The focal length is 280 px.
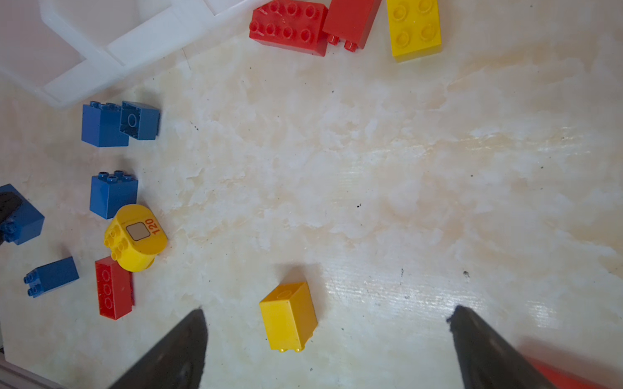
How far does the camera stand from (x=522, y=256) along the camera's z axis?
18.6 centimetres

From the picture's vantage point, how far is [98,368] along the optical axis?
43.2 cm

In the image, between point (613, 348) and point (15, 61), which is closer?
point (613, 348)

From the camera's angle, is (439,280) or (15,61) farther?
(15,61)

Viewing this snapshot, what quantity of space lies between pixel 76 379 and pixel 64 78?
1.356 ft

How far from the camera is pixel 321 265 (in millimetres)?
254

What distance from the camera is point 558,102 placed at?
16.4 centimetres

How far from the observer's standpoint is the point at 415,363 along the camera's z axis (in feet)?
0.756

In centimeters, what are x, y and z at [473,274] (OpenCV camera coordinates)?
(11.8, 5.3, 20.1)

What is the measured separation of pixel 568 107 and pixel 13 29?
51.2cm

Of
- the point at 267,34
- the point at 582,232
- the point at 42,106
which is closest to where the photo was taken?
the point at 582,232

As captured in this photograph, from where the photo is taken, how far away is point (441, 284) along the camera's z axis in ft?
0.695

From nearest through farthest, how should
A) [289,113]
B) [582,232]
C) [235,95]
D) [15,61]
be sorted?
[582,232], [289,113], [235,95], [15,61]

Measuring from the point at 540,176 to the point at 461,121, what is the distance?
6.0 cm

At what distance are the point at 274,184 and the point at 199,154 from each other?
9.5cm

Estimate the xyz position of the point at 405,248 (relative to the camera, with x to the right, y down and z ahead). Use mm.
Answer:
(74, 39, 219)

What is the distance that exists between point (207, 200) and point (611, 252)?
1.064ft

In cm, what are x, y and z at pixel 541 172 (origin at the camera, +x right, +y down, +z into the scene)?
(15.1, -1.3, 17.4)

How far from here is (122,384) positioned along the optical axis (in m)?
0.072

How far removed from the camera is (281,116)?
0.815ft

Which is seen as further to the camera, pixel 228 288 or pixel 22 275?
pixel 22 275

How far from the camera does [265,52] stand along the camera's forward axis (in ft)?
0.807

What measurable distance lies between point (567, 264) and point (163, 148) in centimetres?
37.1
